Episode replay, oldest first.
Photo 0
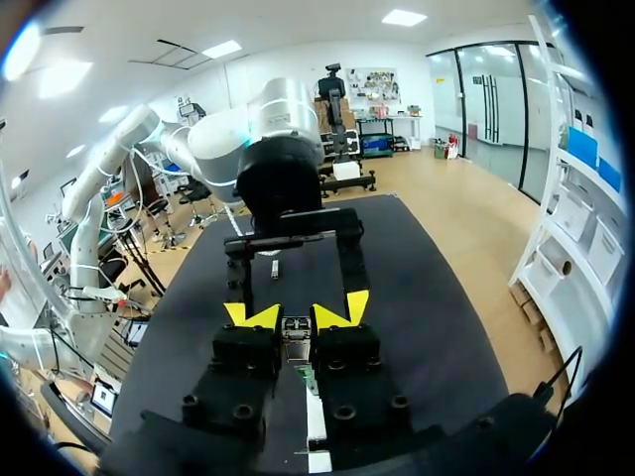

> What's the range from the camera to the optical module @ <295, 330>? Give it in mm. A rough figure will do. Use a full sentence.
The depth of the optical module @ <295, 330> is 103 mm.
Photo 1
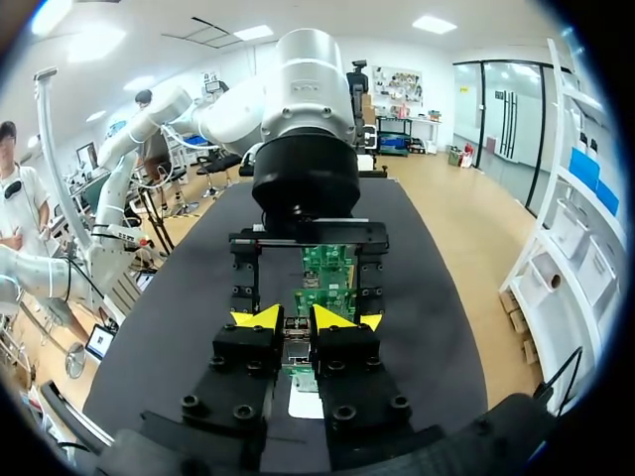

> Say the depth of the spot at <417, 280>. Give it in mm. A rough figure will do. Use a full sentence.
The spot at <417, 280> sits 357 mm from the camera.
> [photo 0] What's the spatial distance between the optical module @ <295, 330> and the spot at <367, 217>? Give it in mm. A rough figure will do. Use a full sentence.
The 3D distance between the optical module @ <295, 330> and the spot at <367, 217> comes to 507 mm.
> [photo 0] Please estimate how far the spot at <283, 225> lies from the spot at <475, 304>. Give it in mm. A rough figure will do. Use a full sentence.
The real-world distance between the spot at <283, 225> and the spot at <475, 304> is approximately 1379 mm.
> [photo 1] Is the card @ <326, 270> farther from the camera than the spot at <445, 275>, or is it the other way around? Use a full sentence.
Of the two, the card @ <326, 270> and the spot at <445, 275>, the farther is the spot at <445, 275>.
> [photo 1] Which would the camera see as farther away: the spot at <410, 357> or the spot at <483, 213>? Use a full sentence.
Between the spot at <410, 357> and the spot at <483, 213>, the greater distance from the camera belongs to the spot at <483, 213>.
